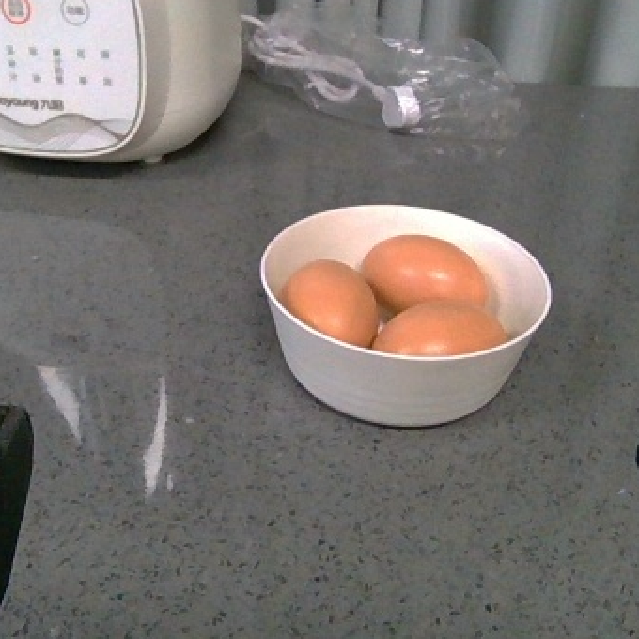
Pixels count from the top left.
Input: how far the white bowl at pixel (374, 386) from gripper fingers
A. 53.5 centimeters
B. 10.9 centimeters
C. 18.5 centimeters
D. 31.5 centimeters
Output: C
Input: What's the approach distance from the fingertips to the egg at pixel (327, 296)?
A. 48.0 centimeters
B. 18.3 centimeters
C. 29.7 centimeters
Output: B
